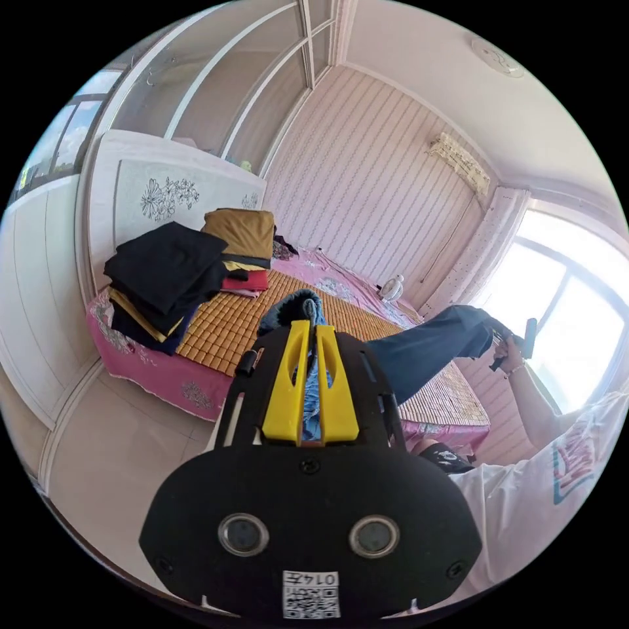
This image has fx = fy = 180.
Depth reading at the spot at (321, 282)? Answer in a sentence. The distance between the lens and the spot at (321, 282) is 1.59 m.
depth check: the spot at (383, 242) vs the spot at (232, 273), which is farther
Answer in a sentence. Between the spot at (383, 242) and the spot at (232, 273), the greater distance from the camera belongs to the spot at (383, 242).
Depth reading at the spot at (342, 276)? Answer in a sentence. The spot at (342, 276) appears at a camera distance of 2.08 m.
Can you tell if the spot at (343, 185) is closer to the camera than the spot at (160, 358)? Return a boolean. False
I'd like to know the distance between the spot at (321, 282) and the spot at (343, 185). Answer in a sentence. The real-world distance between the spot at (321, 282) and the spot at (343, 185) is approximately 1.61 m.
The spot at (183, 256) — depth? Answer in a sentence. The distance between the lens and the spot at (183, 256) is 0.47 m.
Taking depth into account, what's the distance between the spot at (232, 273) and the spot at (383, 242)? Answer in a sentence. A string stretched from the spot at (232, 273) to the spot at (383, 242) would measure 2.46 m.
